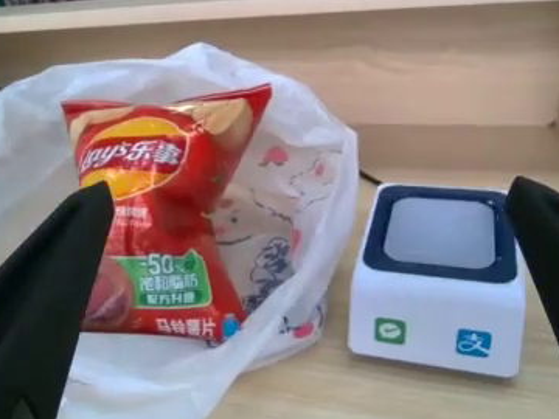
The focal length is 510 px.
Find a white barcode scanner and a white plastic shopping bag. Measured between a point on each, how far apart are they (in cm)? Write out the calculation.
White barcode scanner: at (438, 286), depth ≈ 28.1 cm
White plastic shopping bag: at (148, 382), depth ≈ 27.2 cm
Offset in the image plane ≈ 16.6 cm
Depth offset = 28.1 - 27.2 = 0.9 cm
Distance = sqrt(offset in the image plane^2 + depth offset^2) = sqrt(16.6^2 + 0.9^2) = 16.6 cm
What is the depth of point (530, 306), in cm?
33.4
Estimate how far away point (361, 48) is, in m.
0.603
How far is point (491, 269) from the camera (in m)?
0.281
